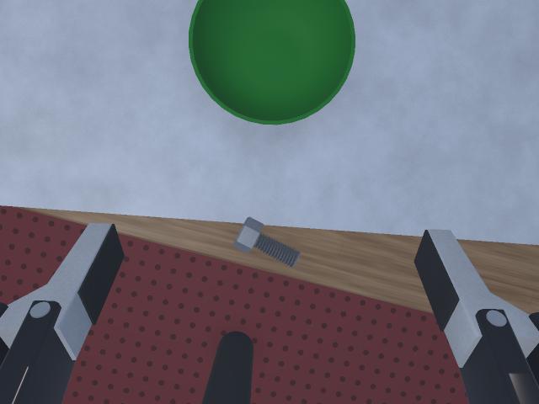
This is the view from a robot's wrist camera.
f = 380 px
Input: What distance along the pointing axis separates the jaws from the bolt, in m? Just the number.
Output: 0.135
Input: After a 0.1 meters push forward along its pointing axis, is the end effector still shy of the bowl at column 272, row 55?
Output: Yes
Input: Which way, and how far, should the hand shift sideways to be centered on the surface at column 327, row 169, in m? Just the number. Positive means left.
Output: -0.048
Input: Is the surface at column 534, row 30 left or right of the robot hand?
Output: right
